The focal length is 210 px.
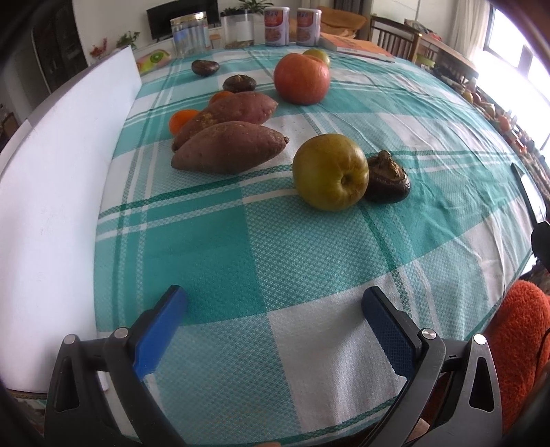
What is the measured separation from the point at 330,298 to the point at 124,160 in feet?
0.73

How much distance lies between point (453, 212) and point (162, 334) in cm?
22.9

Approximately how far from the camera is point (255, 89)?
23.6 centimetres

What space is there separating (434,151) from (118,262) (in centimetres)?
32.3

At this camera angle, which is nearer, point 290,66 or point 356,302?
point 356,302

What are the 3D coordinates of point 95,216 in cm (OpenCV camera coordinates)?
(-14.9, -1.0, 13.3)

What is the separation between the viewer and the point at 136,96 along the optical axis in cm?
25.9

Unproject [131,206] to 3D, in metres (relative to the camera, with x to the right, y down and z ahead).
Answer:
(-0.112, -0.017, 0.142)

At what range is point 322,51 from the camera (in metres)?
0.24

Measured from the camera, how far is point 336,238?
127 millimetres

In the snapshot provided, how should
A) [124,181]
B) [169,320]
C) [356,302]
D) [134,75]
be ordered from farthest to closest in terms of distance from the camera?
[134,75]
[124,181]
[356,302]
[169,320]

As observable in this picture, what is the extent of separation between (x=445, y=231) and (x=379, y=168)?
0.259ft

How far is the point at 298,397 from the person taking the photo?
82 mm

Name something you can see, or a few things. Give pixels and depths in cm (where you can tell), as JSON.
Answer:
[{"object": "round olive-green apple", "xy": [329, 171], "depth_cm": 10.9}, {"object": "white foam board", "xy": [62, 192]}, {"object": "dark shrivelled brown fruit", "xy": [386, 179], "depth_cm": 12.5}, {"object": "large red apple", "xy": [303, 82], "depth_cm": 18.1}]

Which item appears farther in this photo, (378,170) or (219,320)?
(378,170)

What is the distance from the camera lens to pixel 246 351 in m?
0.10

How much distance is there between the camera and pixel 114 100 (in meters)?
0.18

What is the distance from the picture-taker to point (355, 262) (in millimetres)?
119
